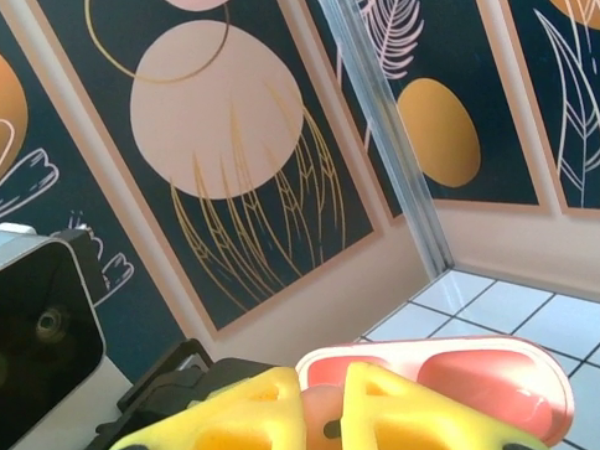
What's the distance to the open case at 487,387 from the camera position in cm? 9.9cm
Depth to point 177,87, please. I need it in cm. 68.1cm
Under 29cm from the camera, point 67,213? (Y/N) N
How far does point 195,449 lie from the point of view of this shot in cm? 6.9cm
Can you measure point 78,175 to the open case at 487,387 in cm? 63.5cm
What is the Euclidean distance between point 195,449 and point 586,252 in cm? 67.0cm
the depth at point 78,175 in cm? 63.7cm
